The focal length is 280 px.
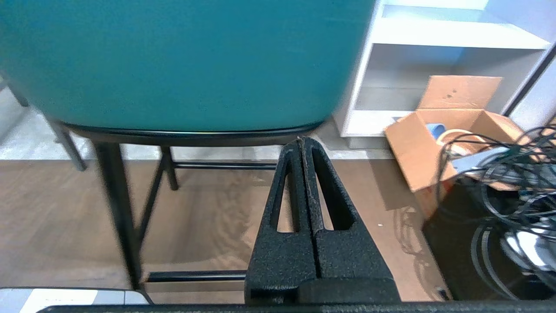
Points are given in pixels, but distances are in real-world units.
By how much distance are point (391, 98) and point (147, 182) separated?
1.07 metres

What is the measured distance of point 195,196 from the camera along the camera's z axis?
37.44 inches

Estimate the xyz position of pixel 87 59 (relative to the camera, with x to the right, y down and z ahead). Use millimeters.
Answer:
(-163, -80, 231)

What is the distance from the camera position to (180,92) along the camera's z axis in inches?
10.22

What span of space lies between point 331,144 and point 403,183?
320 millimetres

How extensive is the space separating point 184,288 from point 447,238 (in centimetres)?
74.2

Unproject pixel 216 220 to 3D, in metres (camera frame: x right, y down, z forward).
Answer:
(-0.206, 0.207, 0.888)

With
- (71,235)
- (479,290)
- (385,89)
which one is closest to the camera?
(479,290)

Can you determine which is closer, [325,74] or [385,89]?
[325,74]

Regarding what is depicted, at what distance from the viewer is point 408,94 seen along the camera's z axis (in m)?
1.30

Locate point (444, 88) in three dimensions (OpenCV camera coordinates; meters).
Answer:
(0.555, -0.228, 0.950)

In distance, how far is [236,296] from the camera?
0.73m

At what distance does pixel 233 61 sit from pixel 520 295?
72.2 centimetres

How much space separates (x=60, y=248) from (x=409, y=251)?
1032 millimetres

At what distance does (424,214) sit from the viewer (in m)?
0.95

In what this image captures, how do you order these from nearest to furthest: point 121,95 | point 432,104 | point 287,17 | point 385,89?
point 287,17 < point 121,95 < point 432,104 < point 385,89

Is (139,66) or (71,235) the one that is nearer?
(139,66)

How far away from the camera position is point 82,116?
0.925ft

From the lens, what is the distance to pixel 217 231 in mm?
860

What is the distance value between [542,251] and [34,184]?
4.626 feet

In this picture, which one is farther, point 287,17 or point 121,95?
point 121,95

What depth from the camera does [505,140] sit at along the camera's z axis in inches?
36.66

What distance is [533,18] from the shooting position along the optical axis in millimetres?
926
